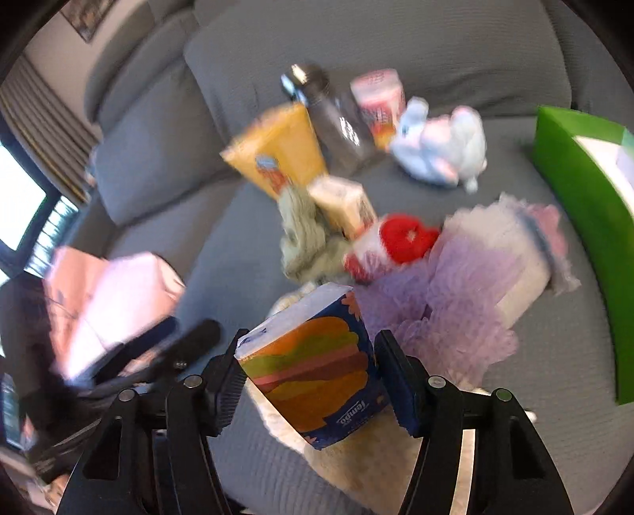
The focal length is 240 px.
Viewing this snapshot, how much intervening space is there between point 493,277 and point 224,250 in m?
0.33

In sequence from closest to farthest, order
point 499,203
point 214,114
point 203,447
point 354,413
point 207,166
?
point 203,447
point 354,413
point 499,203
point 214,114
point 207,166

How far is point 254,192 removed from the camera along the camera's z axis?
0.40 m

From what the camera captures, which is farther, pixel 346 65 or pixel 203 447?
pixel 346 65

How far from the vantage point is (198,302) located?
0.31 meters

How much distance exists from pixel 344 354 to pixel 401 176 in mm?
236

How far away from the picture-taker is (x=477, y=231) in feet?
0.47

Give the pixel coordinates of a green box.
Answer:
(587, 206)

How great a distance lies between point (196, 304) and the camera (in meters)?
0.31

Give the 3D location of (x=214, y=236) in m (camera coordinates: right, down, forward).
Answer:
(-0.170, -0.057, 0.385)

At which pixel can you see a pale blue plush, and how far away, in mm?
(440,147), 164 mm

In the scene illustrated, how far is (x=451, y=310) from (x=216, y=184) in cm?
51.2

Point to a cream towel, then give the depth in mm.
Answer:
(357,468), 103 mm

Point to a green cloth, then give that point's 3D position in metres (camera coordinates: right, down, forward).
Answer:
(305, 238), at (-0.006, -0.019, 0.144)

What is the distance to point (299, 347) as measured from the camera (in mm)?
85

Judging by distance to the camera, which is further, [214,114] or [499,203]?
[214,114]

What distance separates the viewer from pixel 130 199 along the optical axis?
1.719 feet

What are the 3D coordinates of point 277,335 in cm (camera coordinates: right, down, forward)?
(-1.4, 2.4, 8.5)

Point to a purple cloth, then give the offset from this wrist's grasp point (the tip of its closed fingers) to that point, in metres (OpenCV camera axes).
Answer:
(448, 293), offset (0.071, -0.024, -0.010)

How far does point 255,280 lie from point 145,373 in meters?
0.18

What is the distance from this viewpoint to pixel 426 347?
0.371ft

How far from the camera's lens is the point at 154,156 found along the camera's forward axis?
42.6 centimetres

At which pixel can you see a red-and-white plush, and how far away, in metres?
(396, 242), 0.133 metres
